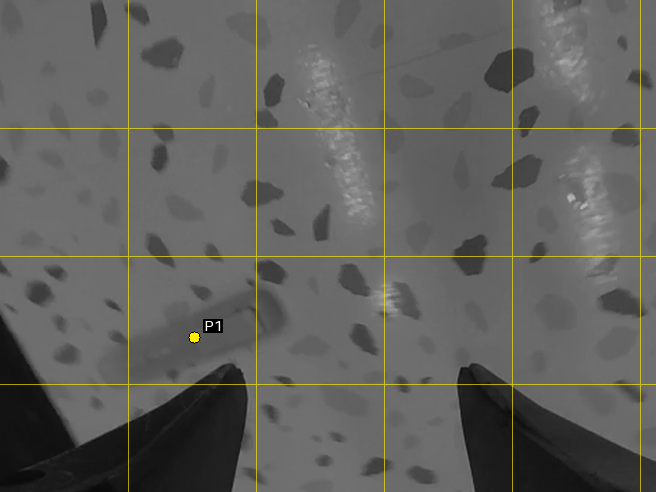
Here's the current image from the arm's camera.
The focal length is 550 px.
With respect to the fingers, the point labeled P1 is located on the left.
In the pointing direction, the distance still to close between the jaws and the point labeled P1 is 8.4 cm.
